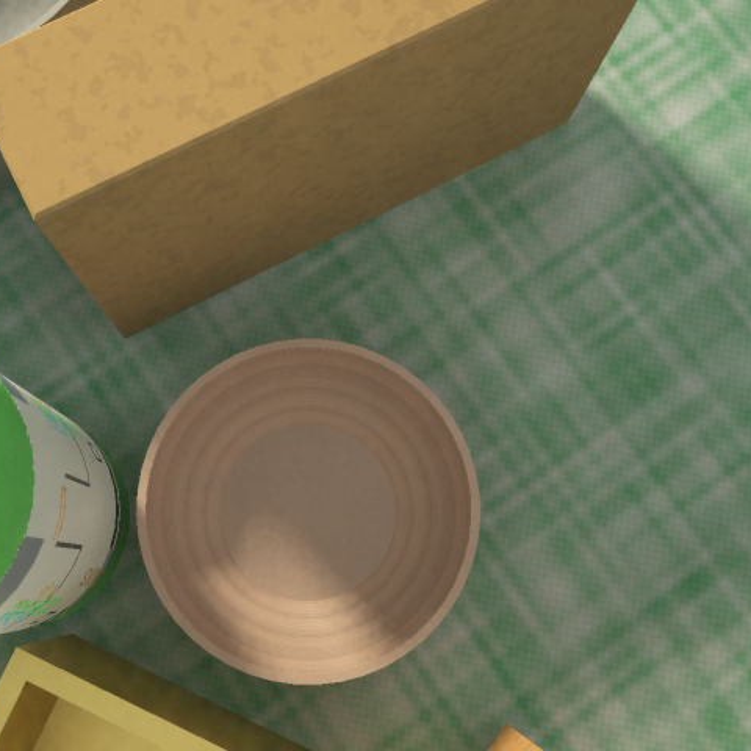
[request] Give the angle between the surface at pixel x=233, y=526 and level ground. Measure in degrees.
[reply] 0°
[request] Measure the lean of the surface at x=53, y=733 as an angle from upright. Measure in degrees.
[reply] 89°
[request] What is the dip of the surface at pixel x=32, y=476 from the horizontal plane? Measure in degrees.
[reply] 89°
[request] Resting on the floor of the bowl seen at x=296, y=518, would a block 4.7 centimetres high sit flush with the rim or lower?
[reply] no
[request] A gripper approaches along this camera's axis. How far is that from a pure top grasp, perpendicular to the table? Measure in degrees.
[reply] 12°
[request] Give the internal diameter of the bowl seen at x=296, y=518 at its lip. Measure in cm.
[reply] 8.1 centimetres
